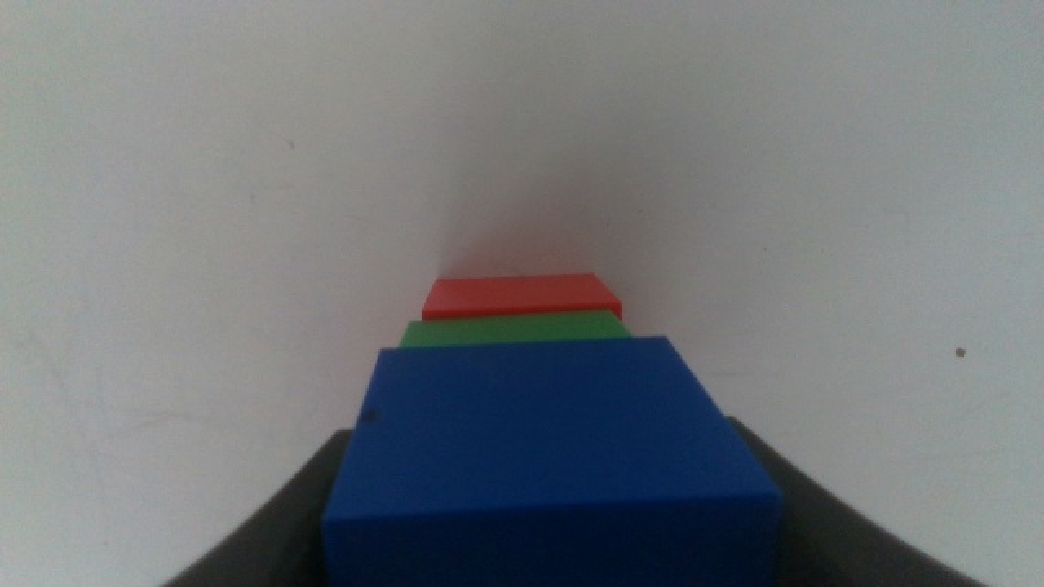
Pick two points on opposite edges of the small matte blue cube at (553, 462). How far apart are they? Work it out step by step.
Actual span ≈ 5.6 cm
Edge pixels: (342, 465), (753, 460)
Span in the image = sqrt((753 - 342)^2 + (465 - 460)^2) = 411 px
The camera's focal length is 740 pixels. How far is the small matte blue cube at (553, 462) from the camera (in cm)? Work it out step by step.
Depth = focal length * actual span / span in the image = 740 * 5.6 / 411 = 10.1 cm
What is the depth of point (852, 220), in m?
0.240
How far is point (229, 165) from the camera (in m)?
0.212
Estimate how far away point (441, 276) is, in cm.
22.5
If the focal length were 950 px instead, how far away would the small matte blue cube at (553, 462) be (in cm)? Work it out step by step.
Depth = focal length * actual span / span in the image = 950 * 5.6 / 411 = 12.9 cm
